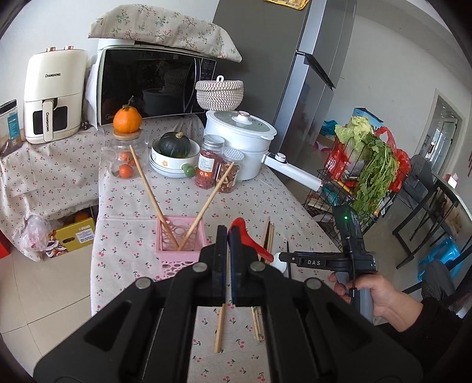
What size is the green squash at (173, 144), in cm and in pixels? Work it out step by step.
Actual span ≈ 9.7 cm
Edge pixels: (158, 144), (191, 144)
Span in the image = 191 - 158 = 33 px
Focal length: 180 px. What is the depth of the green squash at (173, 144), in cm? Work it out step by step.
Depth = focal length * actual span / span in the image = 180 * 9.7 / 33 = 52.9 cm
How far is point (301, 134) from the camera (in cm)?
92.9
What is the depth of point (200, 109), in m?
0.71
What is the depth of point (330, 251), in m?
0.42
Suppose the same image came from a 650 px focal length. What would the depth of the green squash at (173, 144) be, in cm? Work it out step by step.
Depth = focal length * actual span / span in the image = 650 * 9.7 / 33 = 191.1 cm
